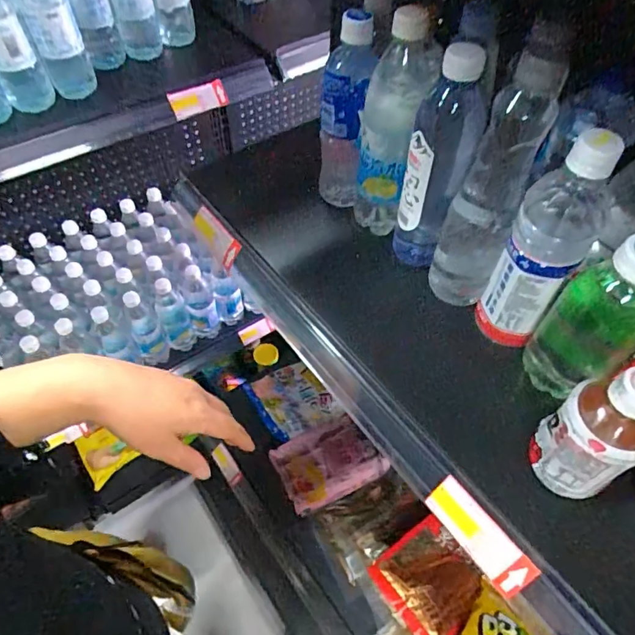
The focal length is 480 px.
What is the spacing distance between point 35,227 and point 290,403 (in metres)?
0.719

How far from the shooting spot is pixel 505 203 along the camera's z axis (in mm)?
427

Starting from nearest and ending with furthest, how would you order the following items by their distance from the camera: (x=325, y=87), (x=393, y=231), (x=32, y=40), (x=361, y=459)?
1. (x=325, y=87)
2. (x=393, y=231)
3. (x=32, y=40)
4. (x=361, y=459)

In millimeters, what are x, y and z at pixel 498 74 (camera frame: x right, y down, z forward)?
(144, -193, 383)

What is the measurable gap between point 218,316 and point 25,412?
0.813 metres

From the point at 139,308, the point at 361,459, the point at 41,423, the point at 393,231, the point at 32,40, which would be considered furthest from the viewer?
the point at 139,308

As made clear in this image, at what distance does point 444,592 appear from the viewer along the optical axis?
0.821 meters

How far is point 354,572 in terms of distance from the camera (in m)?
0.889

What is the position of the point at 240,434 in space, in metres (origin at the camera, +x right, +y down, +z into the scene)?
(-0.073, 0.112, 0.461)

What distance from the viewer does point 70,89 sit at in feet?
2.670

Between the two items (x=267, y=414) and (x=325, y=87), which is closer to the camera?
(x=325, y=87)

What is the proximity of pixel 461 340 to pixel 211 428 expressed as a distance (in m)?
0.314

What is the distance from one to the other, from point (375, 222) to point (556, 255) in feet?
0.801

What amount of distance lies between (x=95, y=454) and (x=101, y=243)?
0.564 metres

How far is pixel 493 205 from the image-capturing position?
17.21 inches

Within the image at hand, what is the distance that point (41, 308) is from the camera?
1038 mm

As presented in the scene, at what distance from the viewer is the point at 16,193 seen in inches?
41.16

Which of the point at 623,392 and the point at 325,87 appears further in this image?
the point at 325,87

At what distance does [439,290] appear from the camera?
52.3 cm

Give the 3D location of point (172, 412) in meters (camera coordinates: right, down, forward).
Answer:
(-0.120, 0.079, 0.401)

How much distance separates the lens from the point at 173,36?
3.081ft

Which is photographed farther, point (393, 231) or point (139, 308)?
point (139, 308)

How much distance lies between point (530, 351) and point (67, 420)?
1.345 feet
